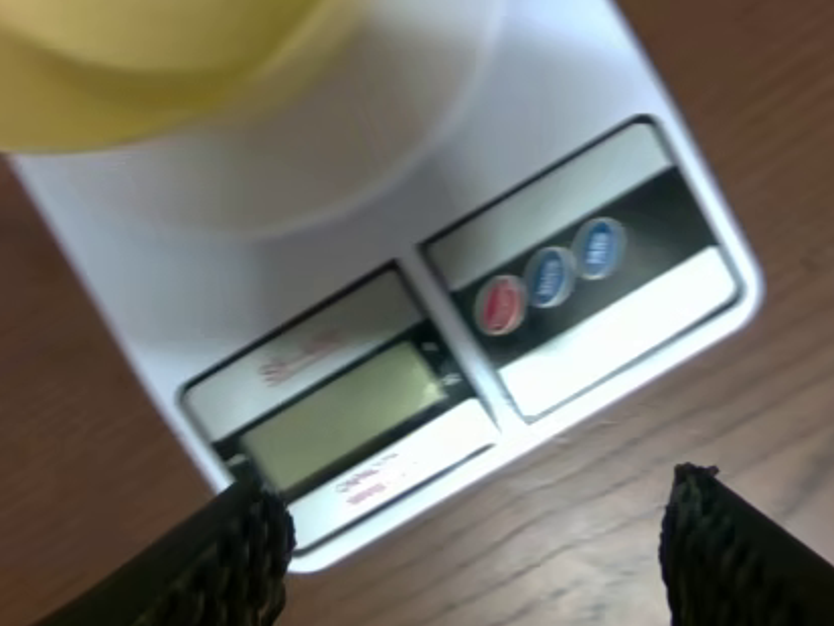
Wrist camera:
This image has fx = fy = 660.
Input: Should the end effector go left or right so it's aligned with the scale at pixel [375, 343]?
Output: Left.
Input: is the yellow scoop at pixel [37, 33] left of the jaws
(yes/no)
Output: Yes.
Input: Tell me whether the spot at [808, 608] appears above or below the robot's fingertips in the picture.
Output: Below.
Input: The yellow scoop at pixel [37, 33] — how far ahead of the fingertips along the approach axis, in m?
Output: About 0.08 m.
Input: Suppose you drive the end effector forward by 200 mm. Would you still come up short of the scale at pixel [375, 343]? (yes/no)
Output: No.
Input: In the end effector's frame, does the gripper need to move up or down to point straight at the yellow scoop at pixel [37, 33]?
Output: Up.
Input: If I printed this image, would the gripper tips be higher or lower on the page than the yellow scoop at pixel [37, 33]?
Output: Lower.
